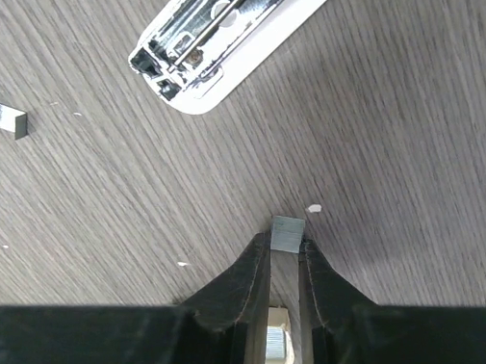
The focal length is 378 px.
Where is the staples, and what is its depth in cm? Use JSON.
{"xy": [287, 232], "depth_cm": 14.8}
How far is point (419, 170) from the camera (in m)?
0.13
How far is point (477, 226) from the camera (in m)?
0.14
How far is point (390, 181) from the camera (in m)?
0.14
